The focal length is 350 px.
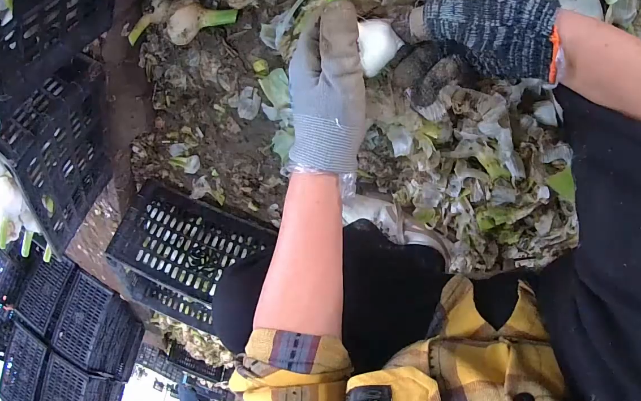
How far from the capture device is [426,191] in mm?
512

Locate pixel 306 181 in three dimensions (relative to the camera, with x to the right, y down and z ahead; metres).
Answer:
(-0.011, -0.013, 0.255)

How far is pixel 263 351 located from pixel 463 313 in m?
0.215

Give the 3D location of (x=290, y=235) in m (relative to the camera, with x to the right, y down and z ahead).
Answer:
(-0.024, 0.027, 0.267)

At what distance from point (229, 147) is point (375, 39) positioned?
490 millimetres

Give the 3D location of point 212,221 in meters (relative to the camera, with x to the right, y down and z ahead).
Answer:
(-0.256, 0.050, 0.796)

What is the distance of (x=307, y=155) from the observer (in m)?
0.250

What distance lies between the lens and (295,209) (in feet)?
0.860

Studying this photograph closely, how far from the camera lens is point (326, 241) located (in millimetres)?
272

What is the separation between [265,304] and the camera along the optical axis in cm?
28.5

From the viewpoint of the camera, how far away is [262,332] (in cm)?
27.6

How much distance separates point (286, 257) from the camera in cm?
27.0

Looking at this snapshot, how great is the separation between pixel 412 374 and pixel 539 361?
0.286ft

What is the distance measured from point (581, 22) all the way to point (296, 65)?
0.634 feet

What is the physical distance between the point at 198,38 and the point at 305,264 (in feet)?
1.414

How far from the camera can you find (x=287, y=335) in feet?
0.866

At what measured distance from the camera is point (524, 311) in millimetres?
276
